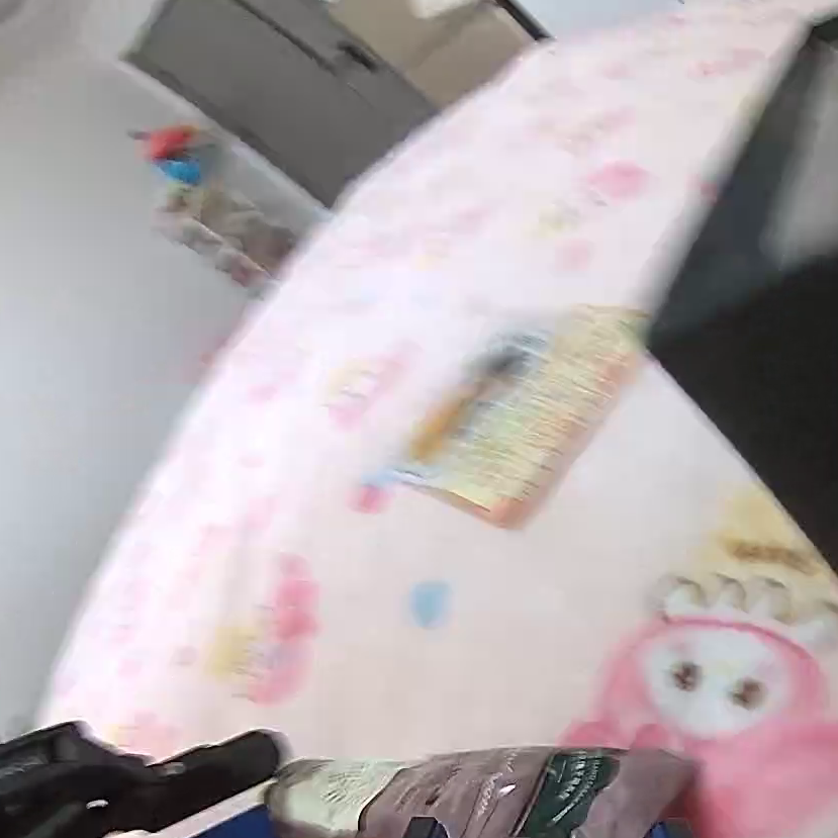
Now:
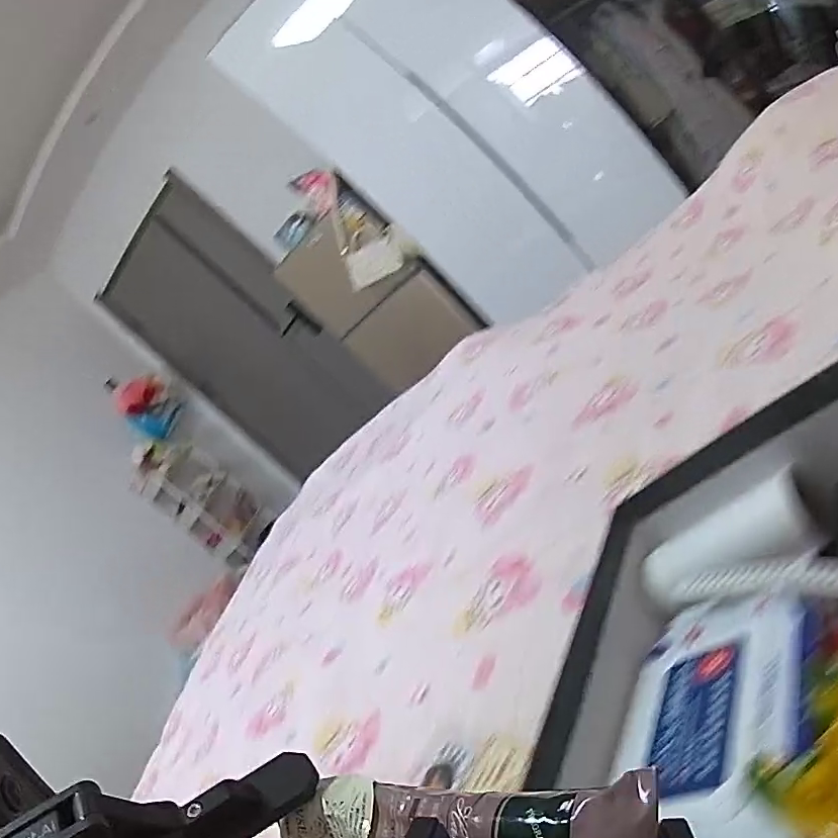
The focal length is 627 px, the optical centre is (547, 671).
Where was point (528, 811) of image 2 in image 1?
moved
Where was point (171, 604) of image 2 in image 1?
[195, 340]
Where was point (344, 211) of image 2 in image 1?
out of view
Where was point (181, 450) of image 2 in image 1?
[214, 191]
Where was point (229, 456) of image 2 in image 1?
[268, 197]
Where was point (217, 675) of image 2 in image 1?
[227, 375]
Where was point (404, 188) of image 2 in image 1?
out of view
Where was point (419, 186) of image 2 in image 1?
out of view
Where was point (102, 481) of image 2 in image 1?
[127, 225]
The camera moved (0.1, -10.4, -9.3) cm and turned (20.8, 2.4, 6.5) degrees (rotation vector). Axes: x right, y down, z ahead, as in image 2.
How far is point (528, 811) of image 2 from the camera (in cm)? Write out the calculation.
Same point in image 1: it moved, so can't triangulate
Estimated depth ≈ 11.8 cm
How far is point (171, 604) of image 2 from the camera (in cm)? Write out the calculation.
Same point in image 1: (195, 340)
Lens distortion: too large to triangulate
Estimated depth ≈ 223.9 cm
